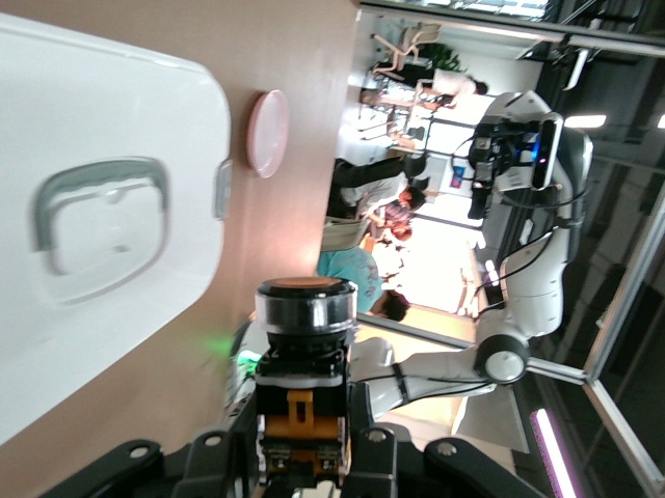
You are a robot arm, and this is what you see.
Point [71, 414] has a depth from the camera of 493 millimetres.
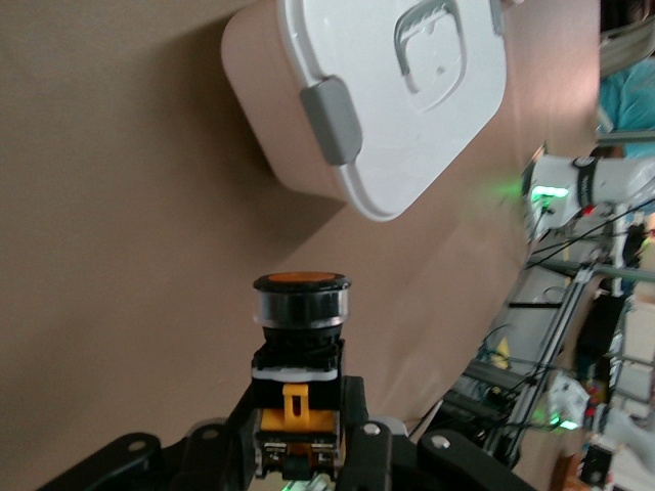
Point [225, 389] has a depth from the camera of 442 millimetres.
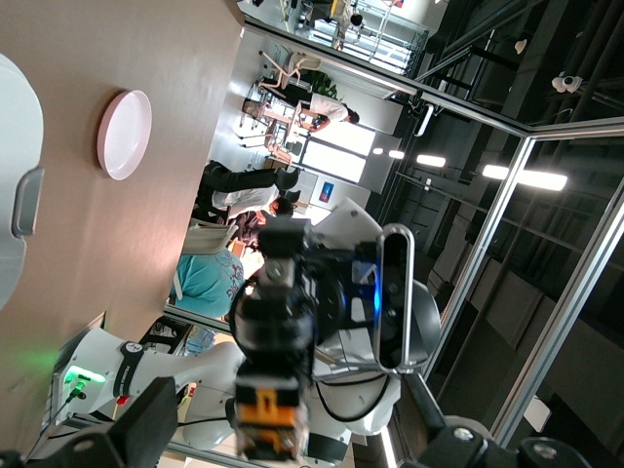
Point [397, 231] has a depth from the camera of 250 millimetres.
